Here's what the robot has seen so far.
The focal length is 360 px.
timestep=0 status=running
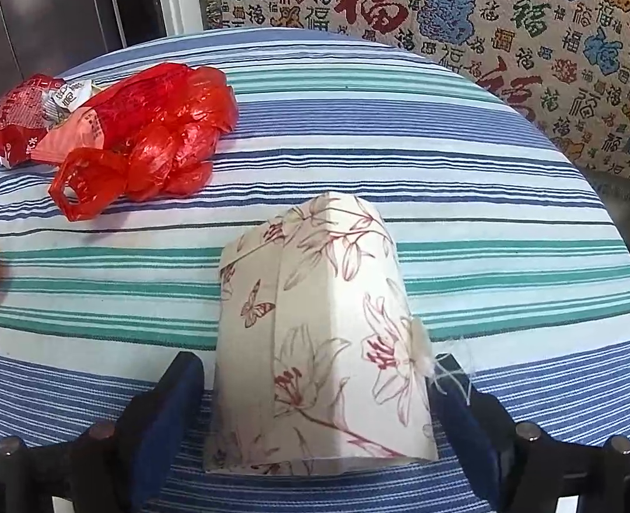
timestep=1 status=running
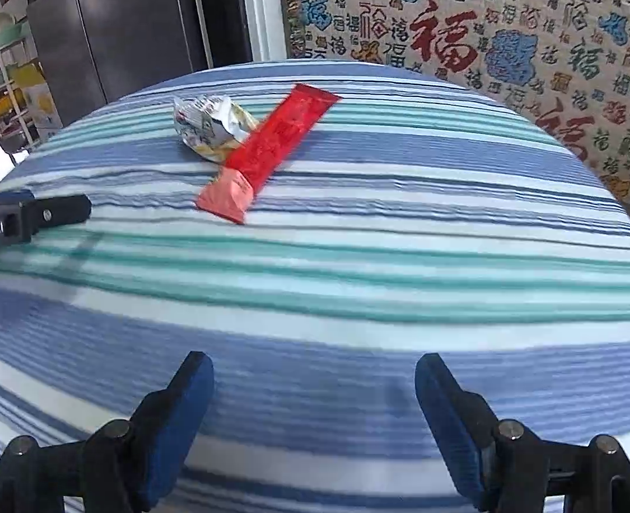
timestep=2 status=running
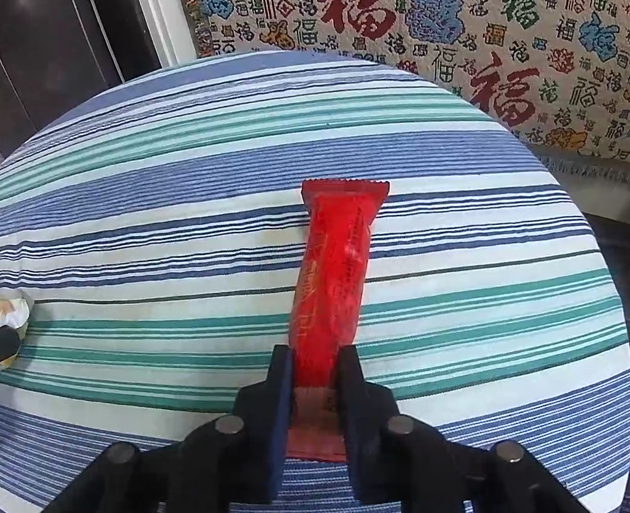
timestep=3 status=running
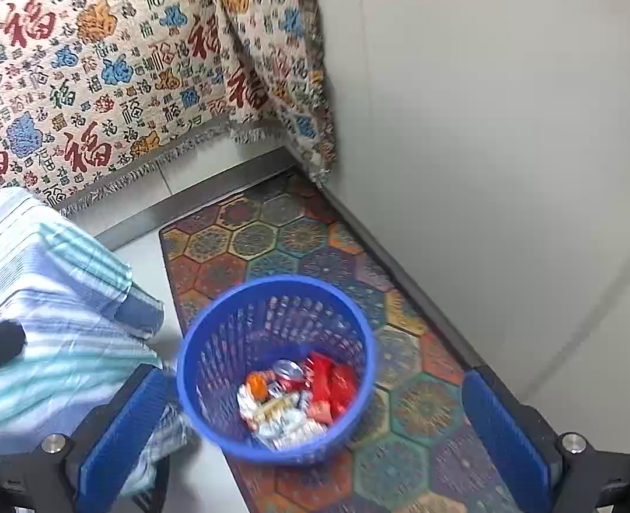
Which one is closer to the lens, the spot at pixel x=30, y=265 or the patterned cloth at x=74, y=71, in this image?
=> the spot at pixel x=30, y=265
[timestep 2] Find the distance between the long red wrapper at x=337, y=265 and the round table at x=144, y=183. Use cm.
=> roughly 21.4cm
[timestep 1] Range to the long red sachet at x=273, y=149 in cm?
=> roughly 25.0cm
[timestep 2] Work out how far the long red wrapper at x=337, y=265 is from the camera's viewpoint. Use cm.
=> roughly 13.8cm
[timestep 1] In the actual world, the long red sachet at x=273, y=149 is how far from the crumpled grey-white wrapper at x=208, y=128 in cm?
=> roughly 5.4cm
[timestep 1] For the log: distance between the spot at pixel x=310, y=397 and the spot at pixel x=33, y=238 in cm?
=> roughly 28.2cm
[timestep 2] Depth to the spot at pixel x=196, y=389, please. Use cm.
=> roughly 16.9cm
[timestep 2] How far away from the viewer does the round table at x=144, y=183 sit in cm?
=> roughly 27.4cm
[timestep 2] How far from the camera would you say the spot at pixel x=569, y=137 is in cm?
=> roughly 55.1cm
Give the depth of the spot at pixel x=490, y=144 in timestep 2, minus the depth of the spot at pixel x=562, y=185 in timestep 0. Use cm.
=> 5.6cm
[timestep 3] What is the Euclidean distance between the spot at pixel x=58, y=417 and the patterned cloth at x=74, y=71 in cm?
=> roughly 79.0cm
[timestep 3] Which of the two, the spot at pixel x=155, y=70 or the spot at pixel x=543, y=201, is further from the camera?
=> the spot at pixel x=155, y=70
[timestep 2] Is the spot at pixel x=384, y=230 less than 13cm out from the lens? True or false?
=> false
